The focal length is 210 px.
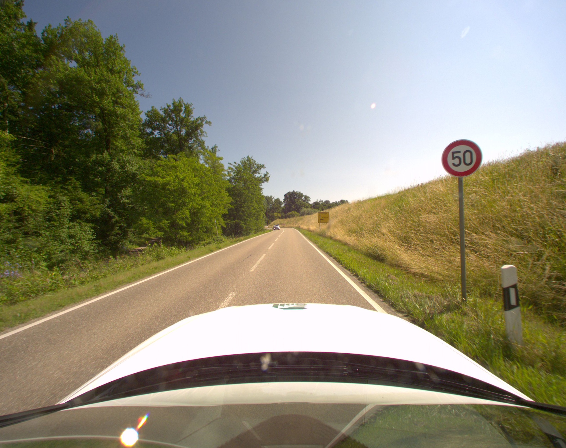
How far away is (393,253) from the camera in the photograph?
8002mm

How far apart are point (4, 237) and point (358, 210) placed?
2689cm

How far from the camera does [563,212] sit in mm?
4893

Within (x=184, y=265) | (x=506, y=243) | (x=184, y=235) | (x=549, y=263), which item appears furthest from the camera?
(x=184, y=235)

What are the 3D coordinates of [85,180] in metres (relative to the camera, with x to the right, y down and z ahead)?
(-21.13, -4.40, 22.23)

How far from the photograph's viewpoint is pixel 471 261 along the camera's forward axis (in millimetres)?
5075

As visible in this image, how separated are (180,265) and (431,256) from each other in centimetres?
876

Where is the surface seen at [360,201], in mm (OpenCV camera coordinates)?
(10784, -3079, 30896)

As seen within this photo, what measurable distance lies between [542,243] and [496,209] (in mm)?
2011

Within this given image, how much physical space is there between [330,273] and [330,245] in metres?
6.42

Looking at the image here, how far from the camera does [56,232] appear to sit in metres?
15.7

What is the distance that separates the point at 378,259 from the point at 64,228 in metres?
23.5

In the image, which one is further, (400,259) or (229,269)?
(400,259)

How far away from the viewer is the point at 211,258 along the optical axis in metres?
9.41

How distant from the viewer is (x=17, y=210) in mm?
13344

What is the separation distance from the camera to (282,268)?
713 cm

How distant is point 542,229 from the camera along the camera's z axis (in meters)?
4.68

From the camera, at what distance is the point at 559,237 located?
4115 millimetres

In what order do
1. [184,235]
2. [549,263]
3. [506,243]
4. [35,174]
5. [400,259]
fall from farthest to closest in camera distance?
[35,174] > [184,235] > [400,259] > [506,243] > [549,263]

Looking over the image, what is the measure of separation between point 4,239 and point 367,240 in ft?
63.5

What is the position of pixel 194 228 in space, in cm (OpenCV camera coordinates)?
(-940, 58, 2152)

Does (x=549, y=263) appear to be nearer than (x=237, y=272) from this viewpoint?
Yes

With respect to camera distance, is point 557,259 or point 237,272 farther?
point 237,272
